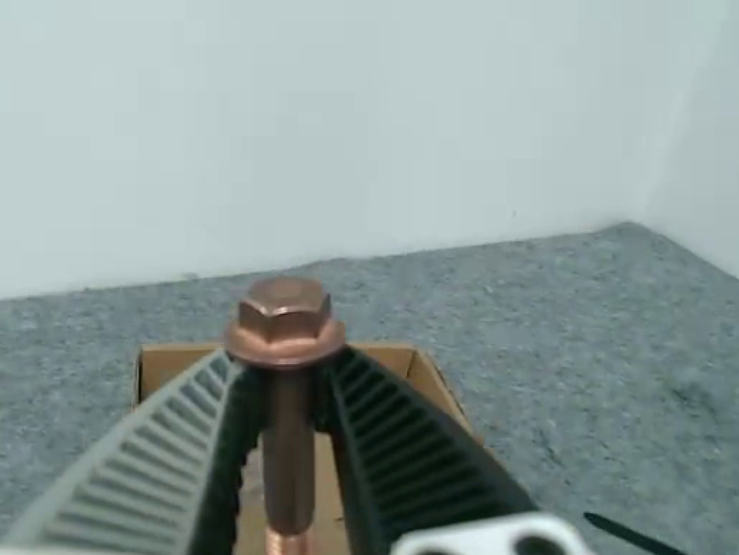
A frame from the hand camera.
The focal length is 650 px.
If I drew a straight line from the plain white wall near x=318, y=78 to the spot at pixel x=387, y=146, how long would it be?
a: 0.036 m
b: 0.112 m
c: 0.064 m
b
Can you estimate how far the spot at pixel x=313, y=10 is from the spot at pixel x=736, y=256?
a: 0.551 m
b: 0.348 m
a
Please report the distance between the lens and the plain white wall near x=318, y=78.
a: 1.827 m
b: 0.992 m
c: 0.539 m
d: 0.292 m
c
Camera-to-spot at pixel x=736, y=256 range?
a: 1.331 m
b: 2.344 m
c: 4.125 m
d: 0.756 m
d
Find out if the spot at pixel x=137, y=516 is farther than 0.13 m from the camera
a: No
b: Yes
a
